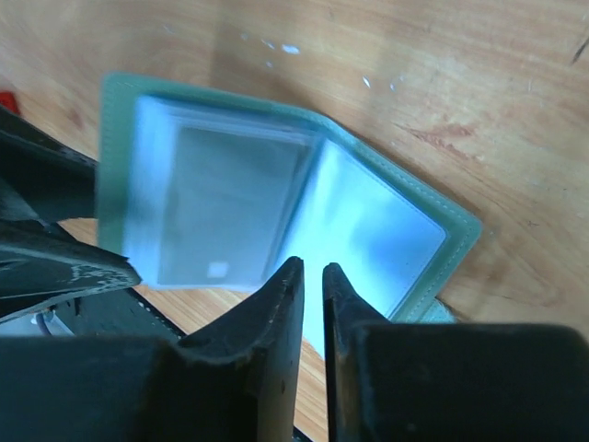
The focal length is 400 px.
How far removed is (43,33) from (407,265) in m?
0.289

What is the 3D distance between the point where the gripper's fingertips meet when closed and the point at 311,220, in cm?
3.4

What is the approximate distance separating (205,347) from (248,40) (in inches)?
5.78

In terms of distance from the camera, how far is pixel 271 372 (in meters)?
0.074

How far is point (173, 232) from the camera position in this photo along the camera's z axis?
0.527ft

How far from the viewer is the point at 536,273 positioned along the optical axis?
13.2 centimetres

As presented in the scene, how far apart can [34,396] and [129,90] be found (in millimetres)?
119

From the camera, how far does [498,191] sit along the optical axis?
131 mm

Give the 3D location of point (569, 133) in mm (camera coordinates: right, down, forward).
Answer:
(84, -27, 113)

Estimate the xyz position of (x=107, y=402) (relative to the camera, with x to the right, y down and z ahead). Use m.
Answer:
(-0.015, 0.014, 0.032)

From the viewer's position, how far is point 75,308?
0.392m

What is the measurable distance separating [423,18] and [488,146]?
4.9 cm

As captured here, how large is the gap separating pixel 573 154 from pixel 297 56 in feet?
0.359

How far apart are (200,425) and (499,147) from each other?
123mm

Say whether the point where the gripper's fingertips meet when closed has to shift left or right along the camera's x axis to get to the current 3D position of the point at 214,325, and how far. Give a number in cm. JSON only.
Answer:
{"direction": "left", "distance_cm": 2.4}

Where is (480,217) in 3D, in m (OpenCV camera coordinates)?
(0.068, -0.001, 0.138)

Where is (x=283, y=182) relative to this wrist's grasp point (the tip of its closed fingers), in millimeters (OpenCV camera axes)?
(-11, -33, 16)

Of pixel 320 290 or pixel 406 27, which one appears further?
pixel 320 290

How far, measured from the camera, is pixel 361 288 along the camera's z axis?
0.168 meters

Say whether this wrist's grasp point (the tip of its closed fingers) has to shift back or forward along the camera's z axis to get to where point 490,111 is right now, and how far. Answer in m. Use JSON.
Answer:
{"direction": "back", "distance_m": 0.024}

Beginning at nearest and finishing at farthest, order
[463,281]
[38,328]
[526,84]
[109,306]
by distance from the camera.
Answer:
[526,84], [463,281], [109,306], [38,328]

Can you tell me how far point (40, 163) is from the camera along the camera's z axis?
0.159 metres

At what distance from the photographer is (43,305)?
0.160 meters

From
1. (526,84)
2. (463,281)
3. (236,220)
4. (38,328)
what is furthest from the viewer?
(38,328)

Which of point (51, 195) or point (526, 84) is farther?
point (51, 195)

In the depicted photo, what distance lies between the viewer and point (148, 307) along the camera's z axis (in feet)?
1.046

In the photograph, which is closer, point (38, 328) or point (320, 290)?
point (320, 290)
